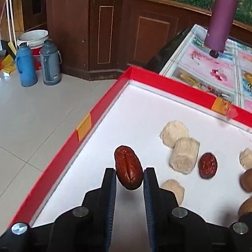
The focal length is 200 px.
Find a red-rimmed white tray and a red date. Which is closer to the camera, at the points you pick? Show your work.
Red-rimmed white tray: at (199, 97), depth ≈ 25.7 cm
Red date: at (128, 167), depth ≈ 11.8 cm
Depths: 11.8 < 25.7
Closer: red date
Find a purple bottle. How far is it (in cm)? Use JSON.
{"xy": [222, 11], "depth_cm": 41.4}
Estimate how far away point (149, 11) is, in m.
1.213
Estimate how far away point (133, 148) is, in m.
0.202
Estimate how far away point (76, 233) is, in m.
0.067
